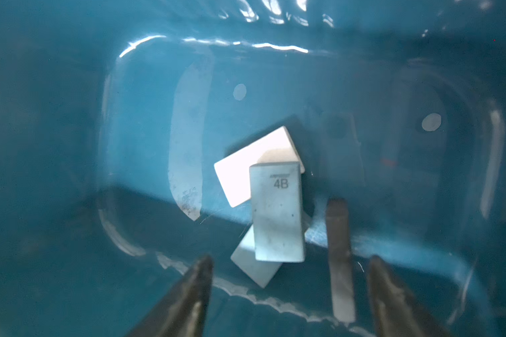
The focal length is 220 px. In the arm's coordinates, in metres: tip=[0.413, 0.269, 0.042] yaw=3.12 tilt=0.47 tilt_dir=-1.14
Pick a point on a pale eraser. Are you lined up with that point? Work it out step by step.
Pale eraser: pixel (273, 148)
Spot straight below the gripper: (293, 250)
Error right in the image ≈ -0.013 m
Error up in the image ≈ 0.046 m
Image right, in the arm's axes = (cos(yaw), sin(yaw)) = (cos(3.12), sin(3.12)) = (-1.000, 0.022)
Image up, in the arm's axes = (-sin(yaw), cos(yaw)) = (-0.022, -1.000)
Move = error right × image right + error up × image up = -0.013 × (-1.000, 0.022) + 0.046 × (-0.022, -1.000) = (0.012, -0.046) m
New position = tip + move = (0.413, 0.269) + (0.012, -0.046) = (0.425, 0.223) m
Distance to move = √(0.012² + (-0.046)²) = 0.048 m
Lined up (within 0.02 m)? 0.048 ≥ 0.02, so no
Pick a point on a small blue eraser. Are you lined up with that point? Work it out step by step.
Small blue eraser: pixel (275, 180)
Spot straight below the gripper: (293, 250)
Error right in the image ≈ -0.009 m
Error up in the image ≈ 0.032 m
Image right, in the arm's axes = (cos(yaw), sin(yaw)) = (cos(3.12), sin(3.12)) = (-1.000, 0.022)
Image up, in the arm's axes = (-sin(yaw), cos(yaw)) = (-0.022, -1.000)
Move = error right × image right + error up × image up = -0.009 × (-1.000, 0.022) + 0.032 × (-0.022, -1.000) = (0.008, -0.032) m
New position = tip + move = (0.413, 0.269) + (0.008, -0.032) = (0.421, 0.237) m
Distance to move = √(0.008² + (-0.032)²) = 0.033 m
Lined up (within 0.02 m)? 0.033 ≥ 0.02, so no
